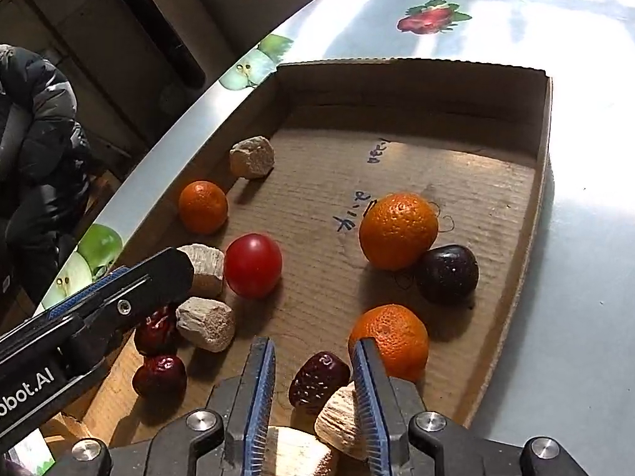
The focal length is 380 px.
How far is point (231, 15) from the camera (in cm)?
164.8
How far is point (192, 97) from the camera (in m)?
1.820
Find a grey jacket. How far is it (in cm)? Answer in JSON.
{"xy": [9, 125], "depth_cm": 74.2}
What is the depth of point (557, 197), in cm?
16.2
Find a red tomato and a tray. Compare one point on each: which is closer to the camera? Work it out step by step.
Red tomato: pixel (251, 257), depth ≈ 18.2 cm
Tray: pixel (456, 133), depth ≈ 20.7 cm
Depths: 18.2 < 20.7
Closer: red tomato
